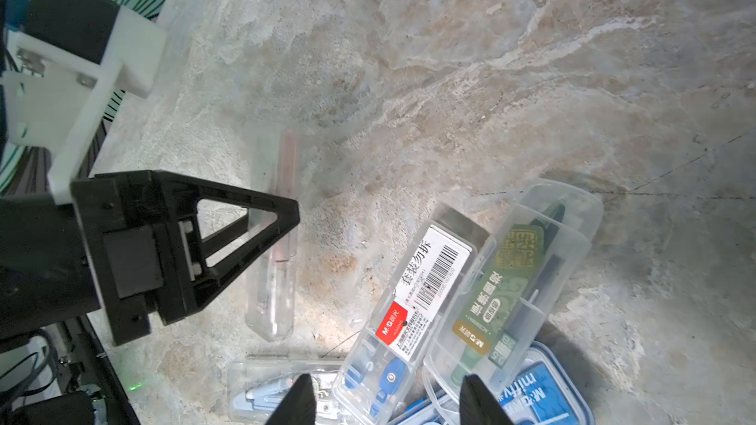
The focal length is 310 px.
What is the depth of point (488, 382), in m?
0.165
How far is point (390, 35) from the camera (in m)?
0.255
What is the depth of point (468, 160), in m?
0.214
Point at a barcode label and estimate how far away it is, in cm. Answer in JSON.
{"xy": [430, 274], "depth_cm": 19.8}
